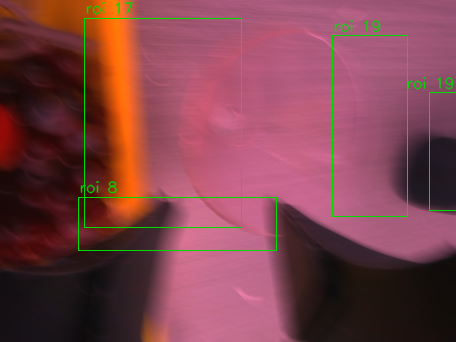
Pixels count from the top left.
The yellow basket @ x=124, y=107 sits 7.8 cm from the gripper's fingertips.
